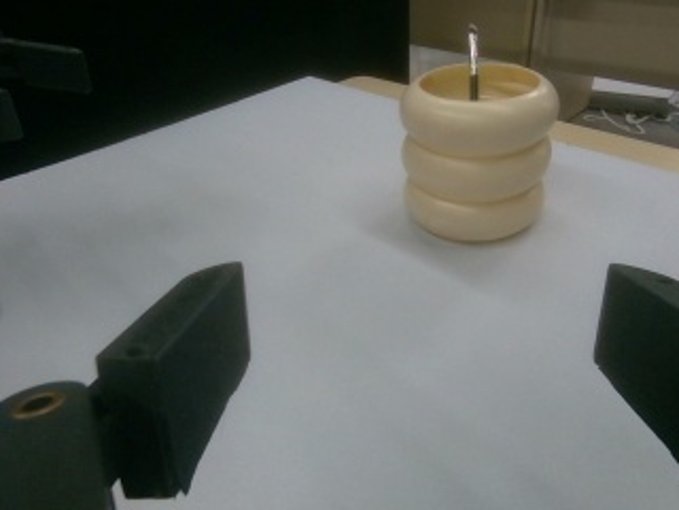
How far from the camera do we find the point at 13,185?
18.48 inches

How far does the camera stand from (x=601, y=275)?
11.01 inches

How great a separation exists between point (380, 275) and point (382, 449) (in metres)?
0.123

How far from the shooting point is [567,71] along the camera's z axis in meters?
1.684

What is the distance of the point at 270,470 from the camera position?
0.686 ft

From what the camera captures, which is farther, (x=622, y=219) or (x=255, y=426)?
(x=622, y=219)

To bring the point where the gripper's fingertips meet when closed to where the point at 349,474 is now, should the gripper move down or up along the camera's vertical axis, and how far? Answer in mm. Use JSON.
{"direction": "down", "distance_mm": 88}

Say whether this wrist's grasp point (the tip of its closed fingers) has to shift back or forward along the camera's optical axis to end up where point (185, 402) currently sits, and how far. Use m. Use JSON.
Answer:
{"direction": "back", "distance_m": 0.038}

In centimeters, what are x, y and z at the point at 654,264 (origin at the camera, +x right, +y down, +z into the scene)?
(20.5, 0.6, 28.1)

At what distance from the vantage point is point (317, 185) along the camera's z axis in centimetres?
41.3

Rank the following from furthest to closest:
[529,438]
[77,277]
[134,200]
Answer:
[134,200] → [77,277] → [529,438]

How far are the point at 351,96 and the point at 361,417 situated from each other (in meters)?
0.459

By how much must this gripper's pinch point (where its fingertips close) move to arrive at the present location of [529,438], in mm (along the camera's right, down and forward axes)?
(69, 76, 93)

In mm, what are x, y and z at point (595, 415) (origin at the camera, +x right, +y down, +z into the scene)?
(121, 76, 208)

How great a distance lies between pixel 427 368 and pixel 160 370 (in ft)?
0.640

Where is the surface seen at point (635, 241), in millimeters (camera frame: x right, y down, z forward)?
(205, -10, 301)

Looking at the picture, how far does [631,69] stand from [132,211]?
1.733 metres

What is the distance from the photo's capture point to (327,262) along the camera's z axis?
32.4cm

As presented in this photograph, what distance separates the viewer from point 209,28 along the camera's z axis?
1.014 metres

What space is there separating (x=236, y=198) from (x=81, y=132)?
2.107 ft

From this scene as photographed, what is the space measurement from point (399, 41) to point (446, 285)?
1.335m

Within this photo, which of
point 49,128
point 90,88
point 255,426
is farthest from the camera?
point 49,128

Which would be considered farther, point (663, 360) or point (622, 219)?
point (622, 219)

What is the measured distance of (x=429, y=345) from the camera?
254 millimetres

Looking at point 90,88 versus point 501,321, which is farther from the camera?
point 90,88

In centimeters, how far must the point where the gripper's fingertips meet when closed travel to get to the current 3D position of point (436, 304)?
17.4

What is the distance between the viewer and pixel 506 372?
233 mm
